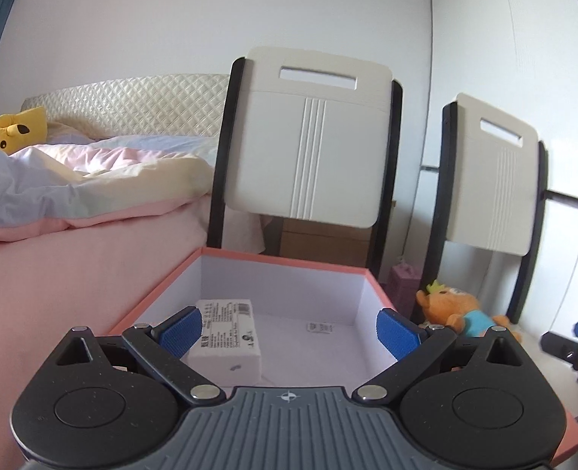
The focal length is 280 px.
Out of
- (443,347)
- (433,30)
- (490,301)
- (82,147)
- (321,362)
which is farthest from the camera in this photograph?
(433,30)

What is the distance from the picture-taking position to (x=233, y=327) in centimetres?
33.5

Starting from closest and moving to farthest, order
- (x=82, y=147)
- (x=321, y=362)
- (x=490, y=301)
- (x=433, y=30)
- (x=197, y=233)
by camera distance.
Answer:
1. (x=321, y=362)
2. (x=197, y=233)
3. (x=82, y=147)
4. (x=490, y=301)
5. (x=433, y=30)

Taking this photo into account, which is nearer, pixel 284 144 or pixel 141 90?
pixel 284 144

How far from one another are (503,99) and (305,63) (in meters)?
0.704

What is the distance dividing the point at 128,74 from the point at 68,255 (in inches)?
55.90

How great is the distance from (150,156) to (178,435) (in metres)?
0.618

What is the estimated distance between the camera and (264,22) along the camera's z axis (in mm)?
1121

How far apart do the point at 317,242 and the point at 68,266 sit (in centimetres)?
82.9

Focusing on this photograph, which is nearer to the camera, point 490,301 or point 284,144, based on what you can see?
point 284,144

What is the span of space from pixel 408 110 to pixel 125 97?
4.660 feet

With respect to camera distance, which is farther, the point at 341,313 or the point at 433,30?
the point at 433,30

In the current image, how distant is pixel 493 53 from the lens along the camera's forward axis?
653 millimetres

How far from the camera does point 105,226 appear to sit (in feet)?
1.065

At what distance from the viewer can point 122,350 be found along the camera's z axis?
0.262 feet

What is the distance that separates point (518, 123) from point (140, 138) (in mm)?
1164

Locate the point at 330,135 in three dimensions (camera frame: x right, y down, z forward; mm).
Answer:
(74, -178, 483)

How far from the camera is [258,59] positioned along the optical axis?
463mm

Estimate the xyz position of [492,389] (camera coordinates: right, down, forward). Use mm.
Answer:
(52, 39, 50)

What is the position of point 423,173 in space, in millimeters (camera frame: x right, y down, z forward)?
(673, -312, 1284)

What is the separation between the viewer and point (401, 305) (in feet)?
3.822

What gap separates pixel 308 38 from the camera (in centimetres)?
114.8

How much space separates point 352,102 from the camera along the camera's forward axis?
0.472 m
